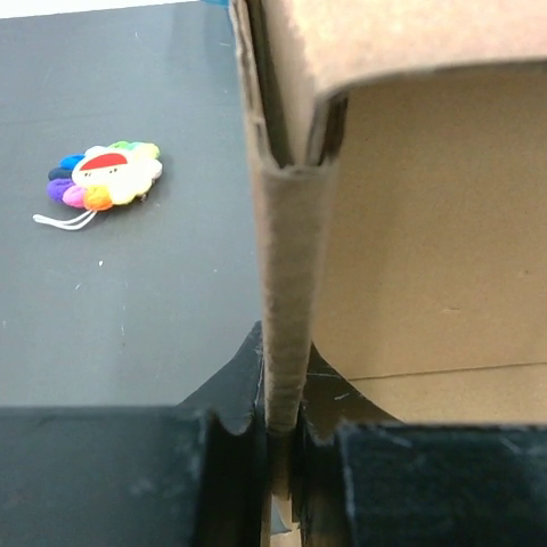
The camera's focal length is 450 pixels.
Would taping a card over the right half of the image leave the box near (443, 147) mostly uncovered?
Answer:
No.
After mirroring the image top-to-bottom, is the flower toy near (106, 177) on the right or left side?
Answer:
Left.
